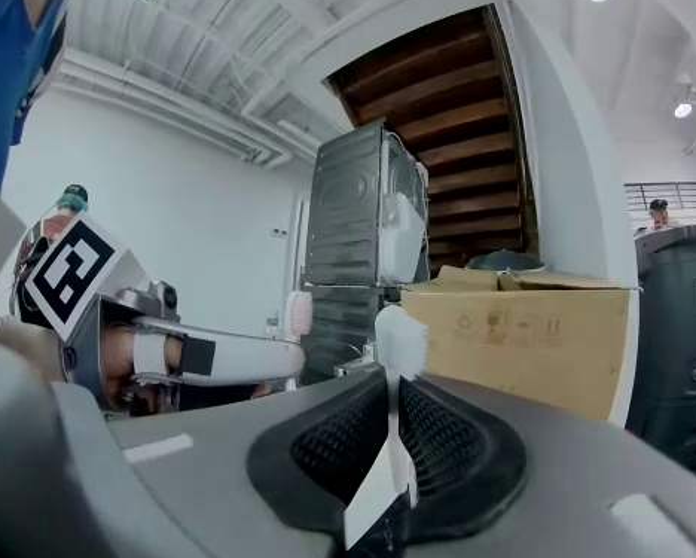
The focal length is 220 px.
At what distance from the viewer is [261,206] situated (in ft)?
8.612

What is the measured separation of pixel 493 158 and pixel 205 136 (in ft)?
9.267

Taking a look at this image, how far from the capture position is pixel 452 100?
49.68 inches

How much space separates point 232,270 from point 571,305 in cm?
273.9

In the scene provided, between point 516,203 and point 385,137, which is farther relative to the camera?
point 516,203

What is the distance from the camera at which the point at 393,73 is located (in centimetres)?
124.8

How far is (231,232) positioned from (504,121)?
2826 mm

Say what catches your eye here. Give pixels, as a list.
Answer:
- white toothbrush [396, 347]

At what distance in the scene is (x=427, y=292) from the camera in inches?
20.05

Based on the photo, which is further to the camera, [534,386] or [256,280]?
[256,280]

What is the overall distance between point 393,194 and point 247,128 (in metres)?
1.949

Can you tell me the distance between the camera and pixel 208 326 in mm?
2273

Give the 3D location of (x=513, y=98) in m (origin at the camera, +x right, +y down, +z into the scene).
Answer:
(1.146, -1.308, 1.035)

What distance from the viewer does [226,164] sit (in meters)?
2.297

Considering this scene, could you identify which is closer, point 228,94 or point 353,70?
point 353,70

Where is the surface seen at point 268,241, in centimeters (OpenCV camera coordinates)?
(-97.4, -43.7, 271.6)

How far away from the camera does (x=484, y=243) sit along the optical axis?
7.096 ft

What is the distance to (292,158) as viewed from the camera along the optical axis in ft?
7.892
